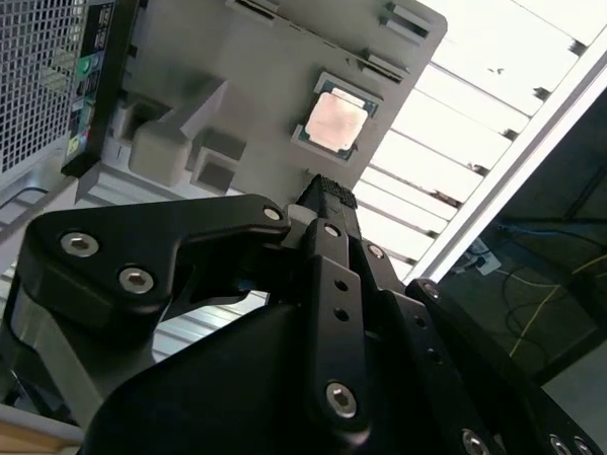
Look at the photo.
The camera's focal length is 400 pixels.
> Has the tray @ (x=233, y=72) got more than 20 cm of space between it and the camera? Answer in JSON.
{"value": true}
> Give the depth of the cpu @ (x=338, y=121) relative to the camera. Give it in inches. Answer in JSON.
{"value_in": 13.0}
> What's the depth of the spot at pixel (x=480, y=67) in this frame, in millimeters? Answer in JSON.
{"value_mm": 325}
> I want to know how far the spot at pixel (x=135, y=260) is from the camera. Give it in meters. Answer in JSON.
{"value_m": 0.077}
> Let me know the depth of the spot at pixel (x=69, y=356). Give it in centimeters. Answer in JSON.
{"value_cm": 6.8}
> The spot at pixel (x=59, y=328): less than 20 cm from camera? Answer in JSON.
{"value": true}
